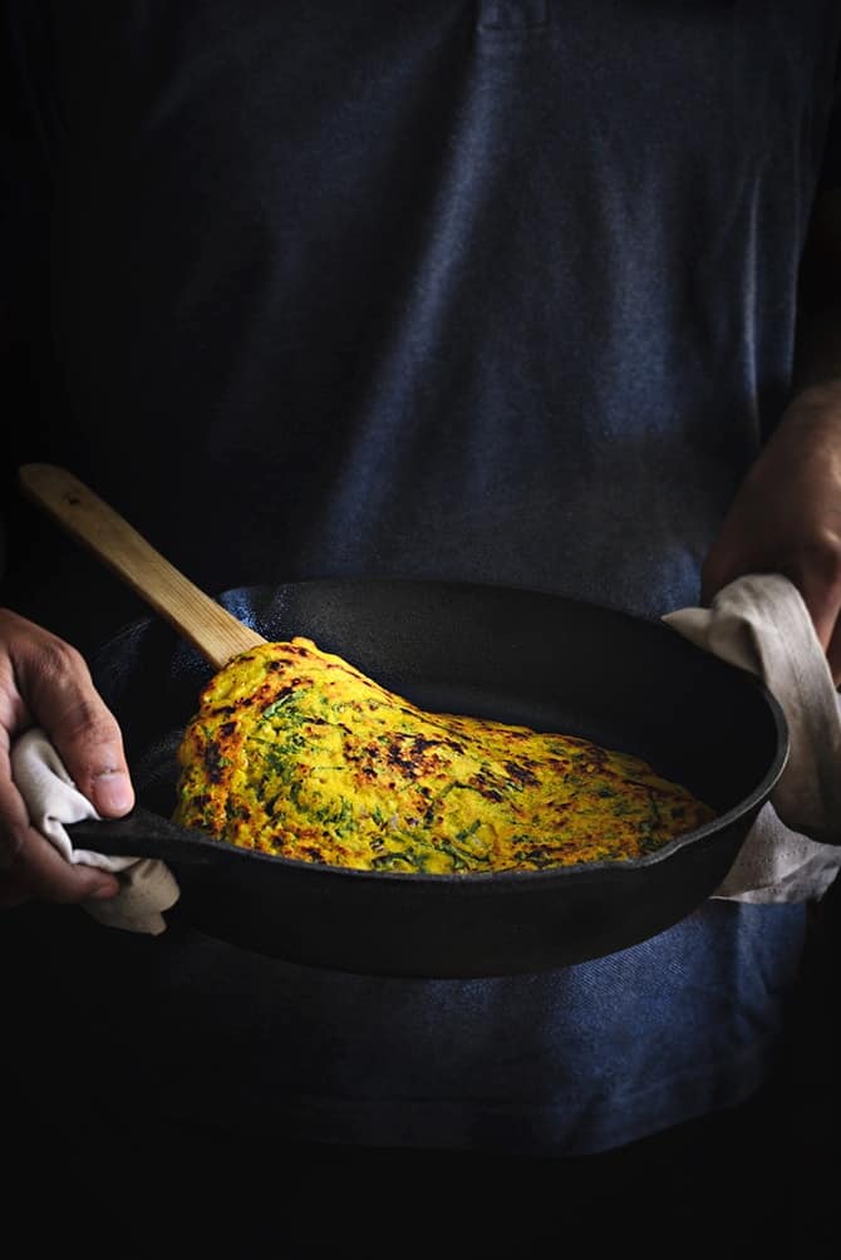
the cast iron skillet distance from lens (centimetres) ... 79.8
